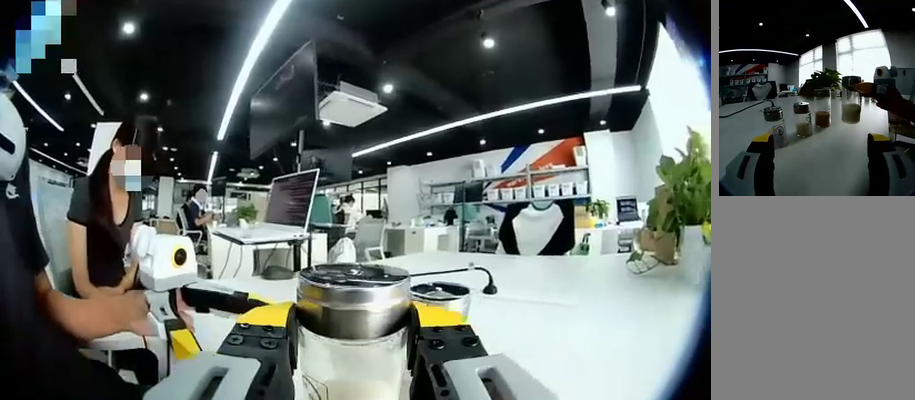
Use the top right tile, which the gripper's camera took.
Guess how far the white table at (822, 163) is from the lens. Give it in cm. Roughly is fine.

12 centimetres

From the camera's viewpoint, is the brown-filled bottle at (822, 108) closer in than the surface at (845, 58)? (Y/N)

Y

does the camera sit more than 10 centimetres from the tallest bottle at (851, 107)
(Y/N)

Y

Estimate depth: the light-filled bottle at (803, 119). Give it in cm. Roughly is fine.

20 centimetres

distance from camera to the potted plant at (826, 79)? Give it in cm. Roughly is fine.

95 centimetres

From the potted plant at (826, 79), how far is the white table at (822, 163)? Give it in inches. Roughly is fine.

35 inches

